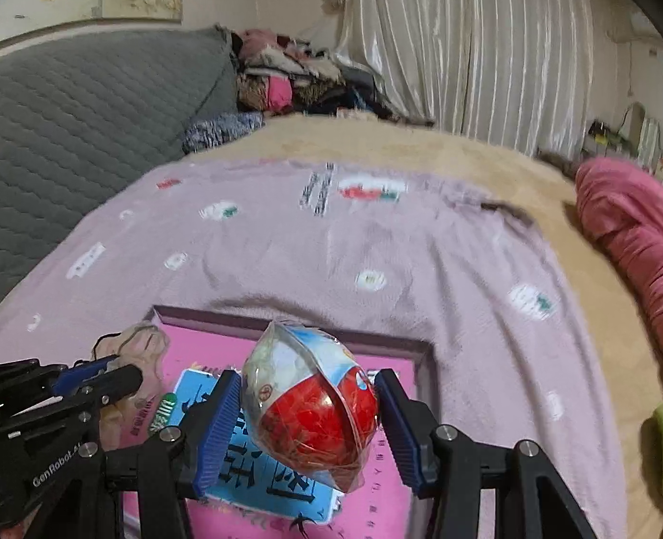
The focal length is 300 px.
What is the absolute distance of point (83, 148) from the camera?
529 mm

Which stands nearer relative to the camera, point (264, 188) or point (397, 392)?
point (397, 392)

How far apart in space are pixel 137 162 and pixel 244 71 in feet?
3.237

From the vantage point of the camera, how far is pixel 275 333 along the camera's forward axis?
0.112 meters

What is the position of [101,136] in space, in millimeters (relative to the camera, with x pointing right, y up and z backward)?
(-638, 408, -582)

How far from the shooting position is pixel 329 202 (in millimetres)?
516

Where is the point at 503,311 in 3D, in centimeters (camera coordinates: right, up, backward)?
(21.5, -4.7, -31.9)

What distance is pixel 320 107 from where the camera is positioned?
1.466m

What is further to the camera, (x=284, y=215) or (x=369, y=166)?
(x=369, y=166)

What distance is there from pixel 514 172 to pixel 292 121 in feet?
3.128

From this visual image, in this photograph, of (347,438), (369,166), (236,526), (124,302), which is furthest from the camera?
(369,166)

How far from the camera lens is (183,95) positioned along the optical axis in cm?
90.5

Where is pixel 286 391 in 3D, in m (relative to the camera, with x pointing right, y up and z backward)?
(-0.014, -0.040, -0.089)

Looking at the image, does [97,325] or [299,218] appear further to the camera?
[299,218]

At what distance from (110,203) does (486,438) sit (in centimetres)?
80.9

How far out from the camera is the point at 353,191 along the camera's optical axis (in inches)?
21.89

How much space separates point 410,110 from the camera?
2.024 metres

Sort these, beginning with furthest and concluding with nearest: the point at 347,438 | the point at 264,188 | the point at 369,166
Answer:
the point at 369,166
the point at 264,188
the point at 347,438

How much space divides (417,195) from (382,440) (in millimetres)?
471

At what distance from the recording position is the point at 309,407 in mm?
85

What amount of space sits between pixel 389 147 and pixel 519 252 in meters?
0.601

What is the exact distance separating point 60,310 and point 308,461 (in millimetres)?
453

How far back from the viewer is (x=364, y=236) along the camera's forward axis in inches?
16.72
